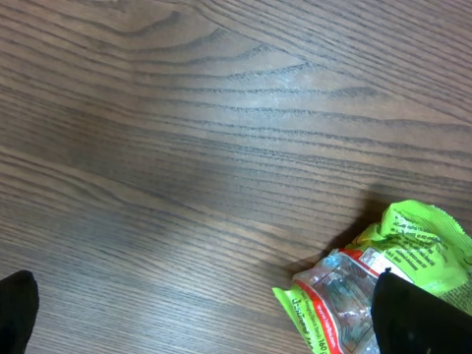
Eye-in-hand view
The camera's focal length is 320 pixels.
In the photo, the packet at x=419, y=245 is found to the right of the gripper.
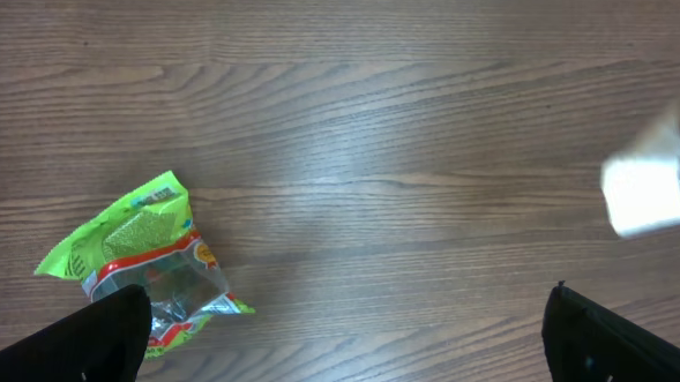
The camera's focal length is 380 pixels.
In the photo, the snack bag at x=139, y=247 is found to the left of the gripper.
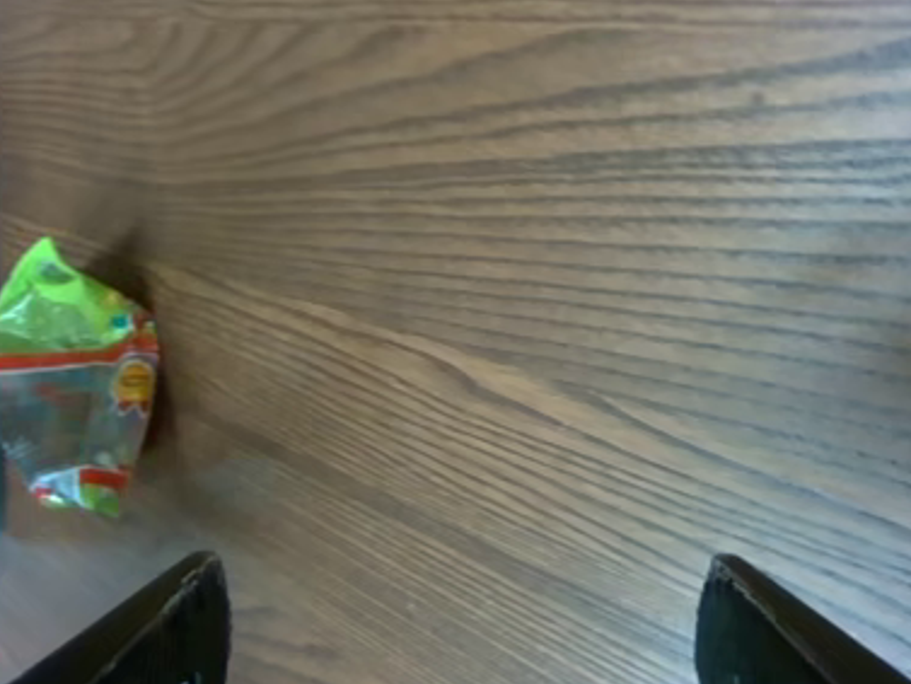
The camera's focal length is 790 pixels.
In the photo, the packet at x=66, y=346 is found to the left of the gripper.
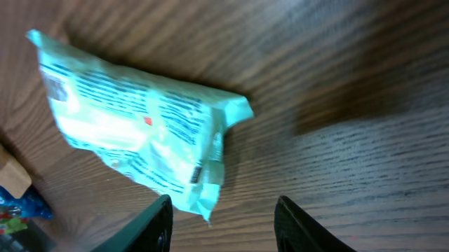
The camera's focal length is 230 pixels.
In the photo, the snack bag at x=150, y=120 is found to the left of the gripper.
